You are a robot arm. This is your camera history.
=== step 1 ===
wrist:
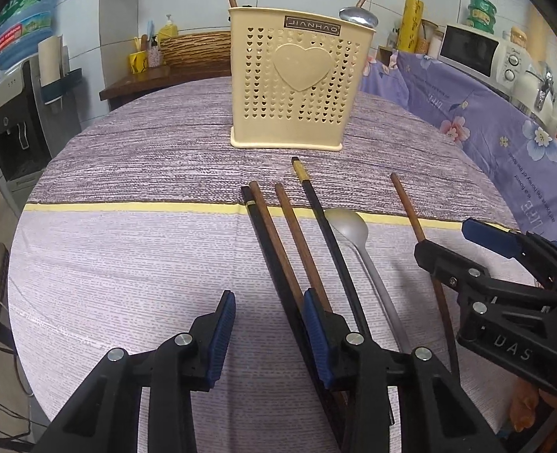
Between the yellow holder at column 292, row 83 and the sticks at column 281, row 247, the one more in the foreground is the sticks.
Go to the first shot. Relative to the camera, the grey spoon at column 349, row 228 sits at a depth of 6.9 inches.
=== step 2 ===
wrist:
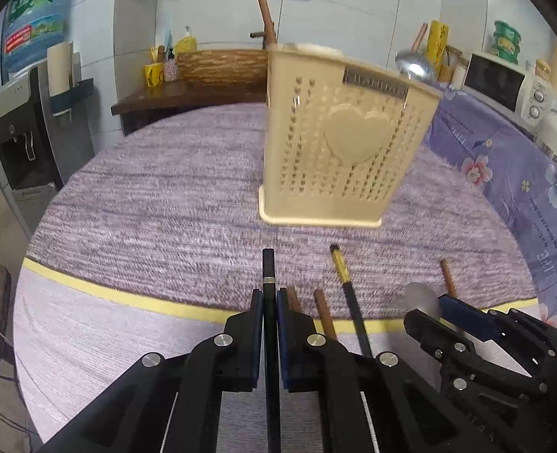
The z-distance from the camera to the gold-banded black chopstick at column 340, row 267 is 7.4 inches.
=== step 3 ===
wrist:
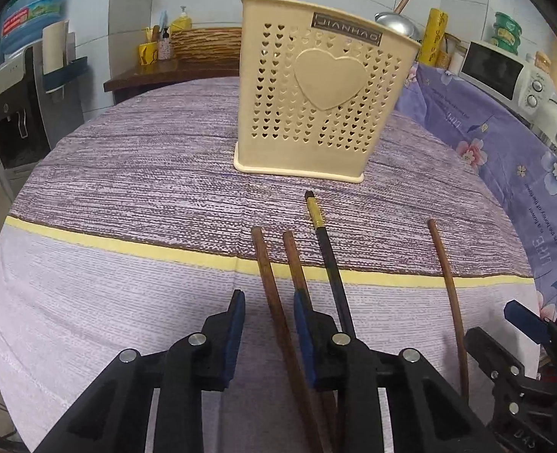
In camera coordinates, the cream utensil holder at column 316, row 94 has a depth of 6.2 inches.
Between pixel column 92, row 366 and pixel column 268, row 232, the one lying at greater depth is pixel column 268, row 232.
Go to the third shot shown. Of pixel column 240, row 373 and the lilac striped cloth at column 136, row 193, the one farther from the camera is the lilac striped cloth at column 136, row 193.
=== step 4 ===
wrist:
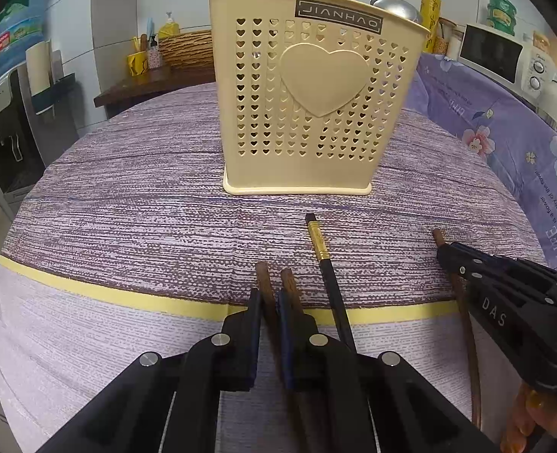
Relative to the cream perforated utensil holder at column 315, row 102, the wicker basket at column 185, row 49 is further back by 15.0 inches.
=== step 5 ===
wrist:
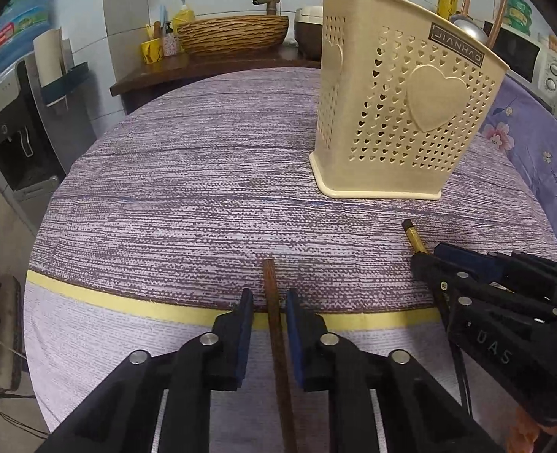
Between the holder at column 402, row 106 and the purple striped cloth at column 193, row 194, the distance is 6.5 inches.
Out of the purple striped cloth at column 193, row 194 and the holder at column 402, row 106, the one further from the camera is the purple striped cloth.
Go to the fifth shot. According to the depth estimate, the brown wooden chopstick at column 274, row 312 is 4.8 inches from the camera.
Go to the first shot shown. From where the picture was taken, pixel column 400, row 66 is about 32.5 inches away.
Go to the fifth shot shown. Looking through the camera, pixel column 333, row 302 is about 5.1 inches away.
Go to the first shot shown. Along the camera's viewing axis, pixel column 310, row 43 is 6.5 inches out.
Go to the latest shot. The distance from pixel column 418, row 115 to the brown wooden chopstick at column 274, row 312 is 6.1 inches.
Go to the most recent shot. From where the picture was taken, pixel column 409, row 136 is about 5.4 inches away.
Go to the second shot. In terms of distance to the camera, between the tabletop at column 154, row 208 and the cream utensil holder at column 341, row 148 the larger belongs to the tabletop.
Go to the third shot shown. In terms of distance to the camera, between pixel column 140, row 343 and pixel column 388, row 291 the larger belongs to pixel column 388, row 291.
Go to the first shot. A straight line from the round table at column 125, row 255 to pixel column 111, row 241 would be 0.9 inches long.
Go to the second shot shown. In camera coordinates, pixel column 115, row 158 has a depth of 11.2 inches.
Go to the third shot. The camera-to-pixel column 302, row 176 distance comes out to 8.5 inches.
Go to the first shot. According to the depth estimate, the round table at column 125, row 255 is 5.4 inches from the camera.
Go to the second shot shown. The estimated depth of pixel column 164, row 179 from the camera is 10.0 inches.
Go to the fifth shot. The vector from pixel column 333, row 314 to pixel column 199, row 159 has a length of 6.9 inches.
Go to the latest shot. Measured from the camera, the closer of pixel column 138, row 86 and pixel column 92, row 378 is pixel column 92, row 378.
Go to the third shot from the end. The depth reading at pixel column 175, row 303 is 4.7 inches.
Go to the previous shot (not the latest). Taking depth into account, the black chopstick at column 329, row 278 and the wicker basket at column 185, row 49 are 29.5 inches apart.
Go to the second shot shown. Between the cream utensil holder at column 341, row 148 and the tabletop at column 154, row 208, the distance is 7.4 inches.
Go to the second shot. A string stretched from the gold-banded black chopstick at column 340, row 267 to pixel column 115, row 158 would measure 13.7 inches.
